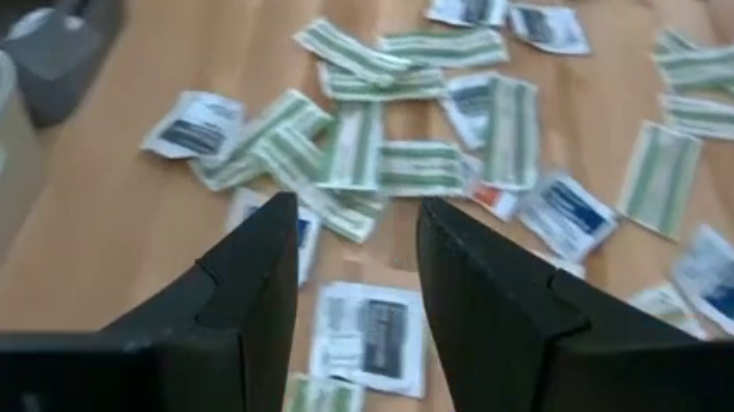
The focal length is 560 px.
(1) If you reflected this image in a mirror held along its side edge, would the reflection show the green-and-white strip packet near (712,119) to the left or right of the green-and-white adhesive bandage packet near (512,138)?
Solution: left
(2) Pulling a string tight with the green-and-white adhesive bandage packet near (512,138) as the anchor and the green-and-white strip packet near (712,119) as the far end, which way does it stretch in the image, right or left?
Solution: right
